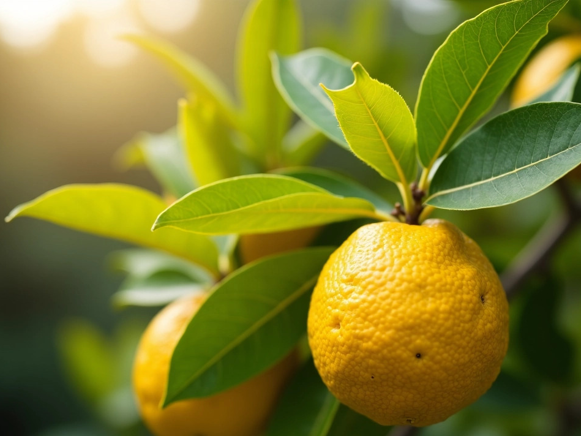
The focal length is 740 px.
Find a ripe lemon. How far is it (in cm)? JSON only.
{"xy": [408, 323], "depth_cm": 23.5}
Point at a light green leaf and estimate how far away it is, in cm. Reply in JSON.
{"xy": [260, 206], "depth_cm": 24.8}
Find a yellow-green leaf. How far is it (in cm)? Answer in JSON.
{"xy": [118, 218], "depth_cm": 31.7}
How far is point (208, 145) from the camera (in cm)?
32.9
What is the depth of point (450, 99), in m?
0.265
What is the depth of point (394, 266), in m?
0.241
